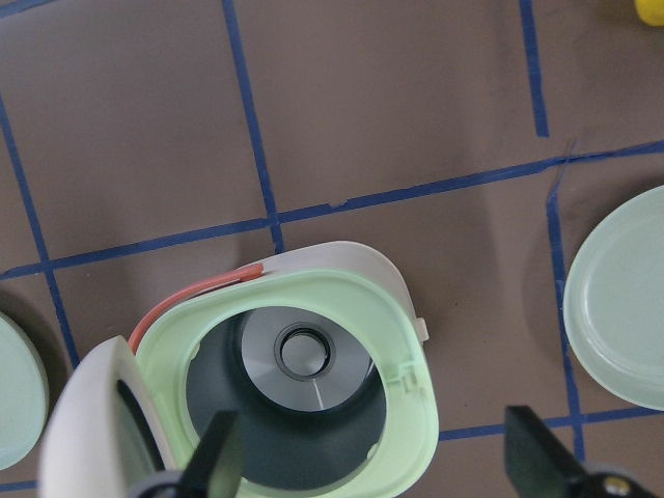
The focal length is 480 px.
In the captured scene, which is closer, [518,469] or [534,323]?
[518,469]

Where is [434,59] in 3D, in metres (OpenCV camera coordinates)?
(0.080, -0.156, 0.402)

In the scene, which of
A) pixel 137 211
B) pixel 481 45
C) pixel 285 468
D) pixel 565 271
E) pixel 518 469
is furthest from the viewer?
pixel 137 211

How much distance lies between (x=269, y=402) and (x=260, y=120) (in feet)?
0.81

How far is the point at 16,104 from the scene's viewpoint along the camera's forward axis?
1.480 feet

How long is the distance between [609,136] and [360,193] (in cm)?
21.3

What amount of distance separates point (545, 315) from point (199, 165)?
1.127 ft

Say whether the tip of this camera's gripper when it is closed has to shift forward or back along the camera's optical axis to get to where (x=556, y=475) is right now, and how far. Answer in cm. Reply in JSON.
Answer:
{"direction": "back", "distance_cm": 3.9}

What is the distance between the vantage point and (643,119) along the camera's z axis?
39.2cm

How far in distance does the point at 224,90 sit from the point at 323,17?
0.11 m

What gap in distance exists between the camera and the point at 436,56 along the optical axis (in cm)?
40.1

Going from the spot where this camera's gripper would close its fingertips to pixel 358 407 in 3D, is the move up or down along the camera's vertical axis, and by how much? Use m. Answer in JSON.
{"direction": "down", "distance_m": 0.071}

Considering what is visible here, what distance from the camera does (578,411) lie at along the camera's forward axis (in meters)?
0.45

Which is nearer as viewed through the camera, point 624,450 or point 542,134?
point 542,134

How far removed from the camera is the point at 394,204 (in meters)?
0.43

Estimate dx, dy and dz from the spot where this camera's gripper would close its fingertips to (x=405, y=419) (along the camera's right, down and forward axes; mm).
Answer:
(28, 42, 121)

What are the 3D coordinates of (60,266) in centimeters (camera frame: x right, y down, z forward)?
(-27.9, 2.0, 48.0)

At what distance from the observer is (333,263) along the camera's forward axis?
304mm

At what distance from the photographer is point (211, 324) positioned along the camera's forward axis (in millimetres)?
285

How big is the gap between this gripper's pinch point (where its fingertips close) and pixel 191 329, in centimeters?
16.5

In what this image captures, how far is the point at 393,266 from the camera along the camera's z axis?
42.4 cm

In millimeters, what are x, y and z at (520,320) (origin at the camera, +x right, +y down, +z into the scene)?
(165, 68, 436)

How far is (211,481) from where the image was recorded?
12.1 cm

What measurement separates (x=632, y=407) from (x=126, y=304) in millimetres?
493

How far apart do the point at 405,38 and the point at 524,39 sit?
0.317 ft

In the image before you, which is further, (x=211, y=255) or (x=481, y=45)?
(x=211, y=255)

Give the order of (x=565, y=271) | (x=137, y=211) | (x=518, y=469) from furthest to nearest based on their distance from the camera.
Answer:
(x=137, y=211)
(x=565, y=271)
(x=518, y=469)
